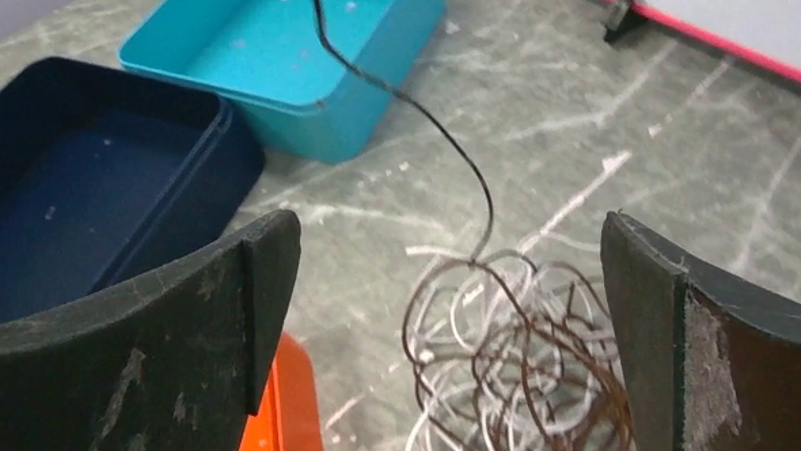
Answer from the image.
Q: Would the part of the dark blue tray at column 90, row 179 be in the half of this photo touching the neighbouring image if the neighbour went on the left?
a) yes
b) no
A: a
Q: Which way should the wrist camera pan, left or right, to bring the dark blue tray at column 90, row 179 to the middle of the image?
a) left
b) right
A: a
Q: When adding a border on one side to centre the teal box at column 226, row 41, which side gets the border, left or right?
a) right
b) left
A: b
